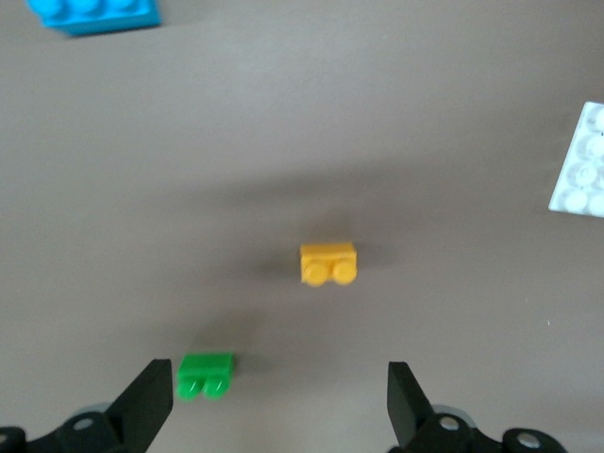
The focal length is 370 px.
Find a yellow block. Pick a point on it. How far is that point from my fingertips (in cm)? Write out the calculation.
Where the fingertips would meet: at (281, 368), depth ~ 16.4 cm
Yellow block: at (324, 261), depth ~ 40.7 cm
Forward = object depth - fingertip depth = 40.7 - 16.4 = 24.3 cm
Right of the fingertips ~ 3.2 cm
Down from the fingertips ~ -2.7 cm
Straight-line distance = sqrt(forward**2 + right**2 + down**2) = sqrt(24.3**2 + 3.2**2 + (-2.7)**2) = 24.7 cm
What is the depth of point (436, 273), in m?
0.465
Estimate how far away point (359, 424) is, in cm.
53.3
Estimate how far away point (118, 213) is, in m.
0.416
